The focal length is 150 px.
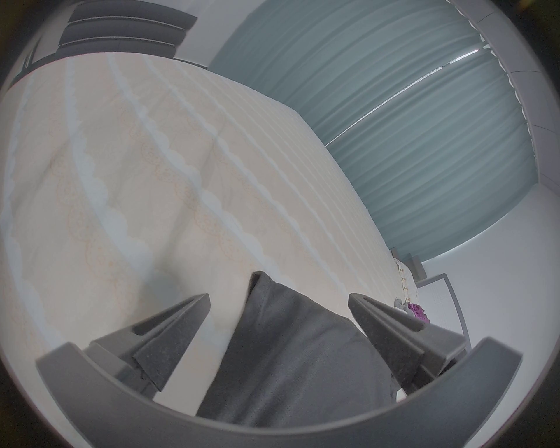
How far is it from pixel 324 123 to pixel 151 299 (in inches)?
58.21

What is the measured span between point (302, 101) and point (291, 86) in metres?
0.185

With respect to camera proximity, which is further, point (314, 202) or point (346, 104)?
point (346, 104)

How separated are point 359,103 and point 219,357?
5.078ft

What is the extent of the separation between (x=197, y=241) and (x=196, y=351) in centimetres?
7.6

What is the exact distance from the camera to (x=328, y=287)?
202mm

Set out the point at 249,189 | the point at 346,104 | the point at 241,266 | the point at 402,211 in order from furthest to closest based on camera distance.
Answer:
the point at 402,211 > the point at 346,104 > the point at 249,189 > the point at 241,266

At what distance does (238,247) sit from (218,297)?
0.047 meters

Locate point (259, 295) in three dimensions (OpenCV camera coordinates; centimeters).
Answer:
(-1.6, 5.7, 11.3)

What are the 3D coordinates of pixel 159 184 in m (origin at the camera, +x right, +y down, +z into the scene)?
(-0.097, -0.031, 0.100)

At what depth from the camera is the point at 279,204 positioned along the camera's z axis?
0.209 metres

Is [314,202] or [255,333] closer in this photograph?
[255,333]

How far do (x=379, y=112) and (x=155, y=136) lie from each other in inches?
58.30

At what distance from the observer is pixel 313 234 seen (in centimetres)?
24.0

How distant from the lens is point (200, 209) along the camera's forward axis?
0.120 metres

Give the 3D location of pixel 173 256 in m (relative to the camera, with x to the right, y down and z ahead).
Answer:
(-0.072, 0.022, 0.088)

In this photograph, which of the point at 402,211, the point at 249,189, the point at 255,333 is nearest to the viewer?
the point at 255,333

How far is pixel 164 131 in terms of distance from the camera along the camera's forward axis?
0.122 meters

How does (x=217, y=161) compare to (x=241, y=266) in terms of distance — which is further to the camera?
(x=217, y=161)

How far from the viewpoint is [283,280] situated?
0.150 metres

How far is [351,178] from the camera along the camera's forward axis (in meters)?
1.274

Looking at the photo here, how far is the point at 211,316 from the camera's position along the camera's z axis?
0.288 feet

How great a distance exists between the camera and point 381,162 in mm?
1102
